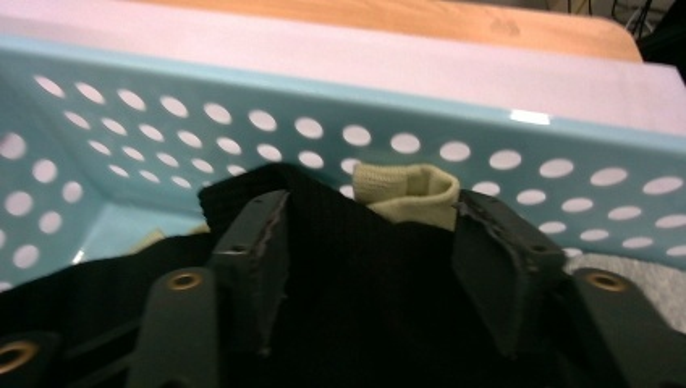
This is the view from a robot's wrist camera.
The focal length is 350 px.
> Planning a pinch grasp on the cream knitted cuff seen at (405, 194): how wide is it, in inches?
Best guess: 0.6 in.
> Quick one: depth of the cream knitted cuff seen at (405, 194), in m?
It's 0.102 m away.
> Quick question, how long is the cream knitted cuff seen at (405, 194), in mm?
Approximately 29 mm.
